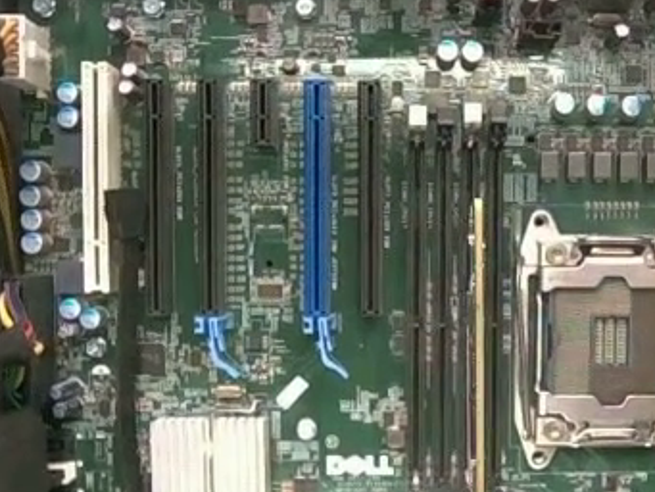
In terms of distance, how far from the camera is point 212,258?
29.9 cm

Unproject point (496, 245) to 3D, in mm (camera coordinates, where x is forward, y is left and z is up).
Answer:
(293, -67, 0)

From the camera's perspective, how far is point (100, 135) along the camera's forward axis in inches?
11.68

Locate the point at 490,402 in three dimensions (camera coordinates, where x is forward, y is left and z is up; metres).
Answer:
(0.288, -0.064, -0.061)

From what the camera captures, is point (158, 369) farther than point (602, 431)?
Yes

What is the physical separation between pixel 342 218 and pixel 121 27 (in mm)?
109

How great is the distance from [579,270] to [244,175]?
13.6cm

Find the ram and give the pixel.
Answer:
(479, 354)

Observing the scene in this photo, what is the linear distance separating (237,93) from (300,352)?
0.104 meters

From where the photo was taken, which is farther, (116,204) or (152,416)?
(152,416)

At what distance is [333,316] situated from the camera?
11.79 inches

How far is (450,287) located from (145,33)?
6.08 inches

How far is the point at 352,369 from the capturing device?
300mm

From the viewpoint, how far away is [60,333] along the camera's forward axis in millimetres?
301

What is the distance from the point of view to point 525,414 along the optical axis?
0.291m

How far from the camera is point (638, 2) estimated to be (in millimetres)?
289

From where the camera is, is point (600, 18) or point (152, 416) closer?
point (600, 18)

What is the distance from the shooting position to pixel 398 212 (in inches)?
11.77
